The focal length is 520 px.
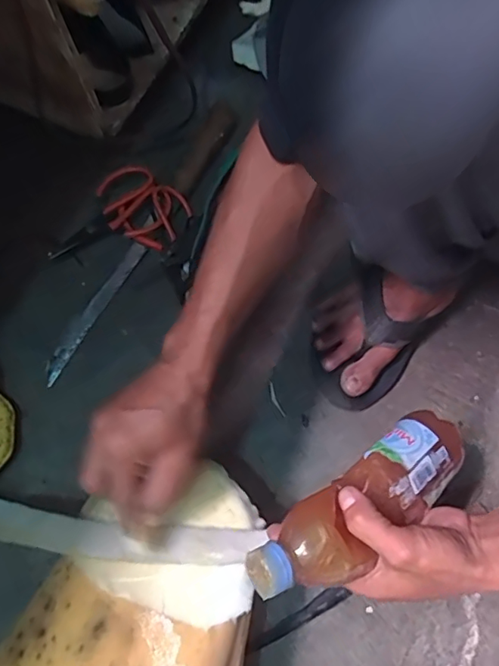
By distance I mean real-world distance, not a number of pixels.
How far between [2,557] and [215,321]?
0.370m

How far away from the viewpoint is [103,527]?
47.0cm

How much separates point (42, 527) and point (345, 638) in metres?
0.324

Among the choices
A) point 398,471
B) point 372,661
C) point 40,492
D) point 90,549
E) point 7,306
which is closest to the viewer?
point 398,471

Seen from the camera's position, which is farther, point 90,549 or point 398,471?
point 90,549

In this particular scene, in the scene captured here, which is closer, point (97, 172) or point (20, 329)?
point (20, 329)

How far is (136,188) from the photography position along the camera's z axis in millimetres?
686

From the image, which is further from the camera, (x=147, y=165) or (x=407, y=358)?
(x=147, y=165)

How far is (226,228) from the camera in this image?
1.399 feet

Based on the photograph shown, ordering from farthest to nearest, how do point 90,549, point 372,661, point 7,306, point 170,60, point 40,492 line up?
point 170,60 > point 7,306 > point 40,492 > point 372,661 > point 90,549

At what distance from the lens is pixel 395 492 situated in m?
0.407

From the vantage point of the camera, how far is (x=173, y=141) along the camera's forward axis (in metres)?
0.709

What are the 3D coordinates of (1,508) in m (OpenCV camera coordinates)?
(-0.249, 0.176, 0.525)

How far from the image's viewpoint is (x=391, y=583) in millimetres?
385

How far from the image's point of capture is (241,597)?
0.438 meters

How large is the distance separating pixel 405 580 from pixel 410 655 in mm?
224

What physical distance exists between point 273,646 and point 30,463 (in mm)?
329

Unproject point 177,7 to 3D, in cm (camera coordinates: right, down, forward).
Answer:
(-10.1, -45.6, 73.4)

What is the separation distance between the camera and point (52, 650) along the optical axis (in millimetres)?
448

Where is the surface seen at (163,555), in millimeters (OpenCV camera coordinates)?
(-72, 187, 440)

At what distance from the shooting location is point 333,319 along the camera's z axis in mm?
623

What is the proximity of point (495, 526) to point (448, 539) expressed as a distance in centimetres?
4.1

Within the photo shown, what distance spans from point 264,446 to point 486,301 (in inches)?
13.14
